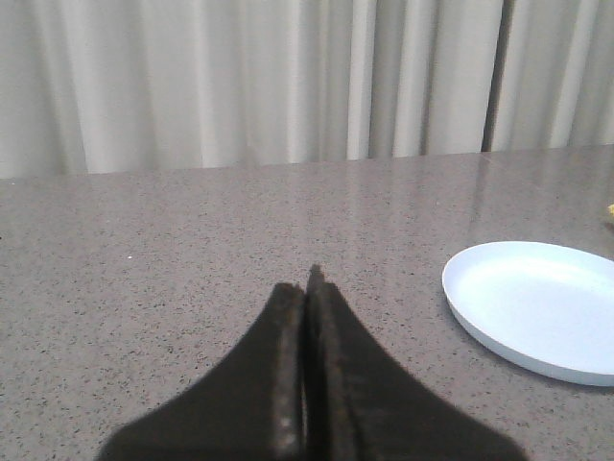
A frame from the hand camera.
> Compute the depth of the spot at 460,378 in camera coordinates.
~33.0 centimeters
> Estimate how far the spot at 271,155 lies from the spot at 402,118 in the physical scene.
~22.6 centimeters
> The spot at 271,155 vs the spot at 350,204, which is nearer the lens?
the spot at 350,204
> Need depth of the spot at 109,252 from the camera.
~49.9 centimeters
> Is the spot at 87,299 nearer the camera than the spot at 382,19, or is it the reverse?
the spot at 87,299
